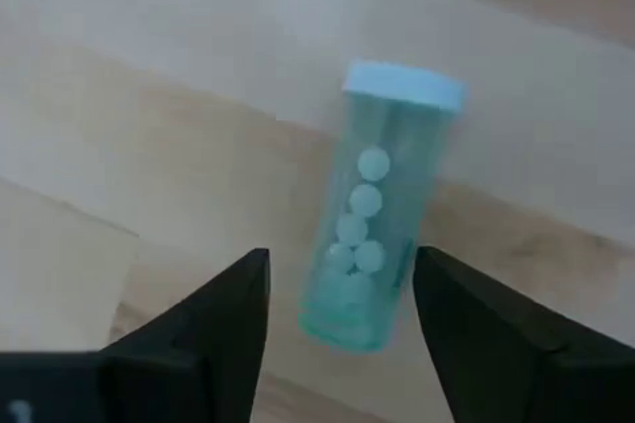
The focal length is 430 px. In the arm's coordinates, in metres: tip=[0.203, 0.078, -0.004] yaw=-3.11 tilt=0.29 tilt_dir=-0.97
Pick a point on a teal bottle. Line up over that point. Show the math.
Teal bottle: at (379, 210)
Spot straight below the gripper: (345, 262)
Gap right in the image ~ 0.008 m
Gap up in the image ~ 0.014 m
Image right, in the arm's axes = (cos(yaw), sin(yaw)) = (cos(-3.11), sin(-3.11)) = (-1.000, -0.032)
Image up, in the arm's axes = (-sin(yaw), cos(yaw)) = (0.032, -1.000)
Move = gap right * image right + gap up * image up = 0.008 * (-1.000, -0.032) + 0.014 * (0.032, -1.000) = (-0.008, -0.014) m
Target = tip + move = (0.203, 0.078) + (-0.008, -0.014) = (0.195, 0.064) m
Distance to move = sqrt((-0.008)**2 + (-0.014)**2) = 0.016 m
Lined up to begin with (within 0.02 m)? 0.016 < 0.02, so yes
